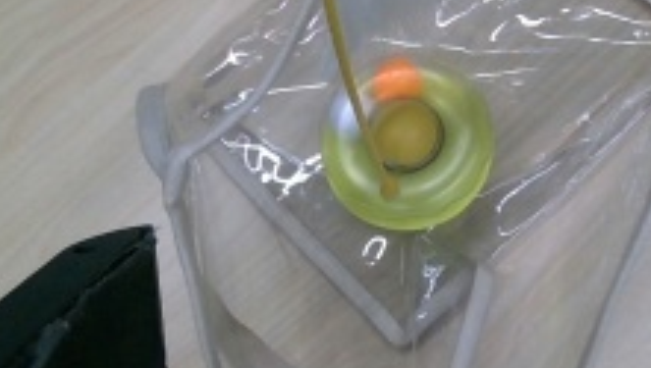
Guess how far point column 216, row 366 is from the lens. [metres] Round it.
It's 0.22 metres away.
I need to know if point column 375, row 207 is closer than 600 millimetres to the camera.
yes
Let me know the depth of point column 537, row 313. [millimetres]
Looks like 340 millimetres.
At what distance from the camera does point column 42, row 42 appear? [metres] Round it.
The camera is 0.41 metres from point column 42, row 42.
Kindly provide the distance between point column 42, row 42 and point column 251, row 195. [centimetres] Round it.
I get 16 centimetres.
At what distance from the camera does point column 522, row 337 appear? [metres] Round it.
Close to 0.34 metres.
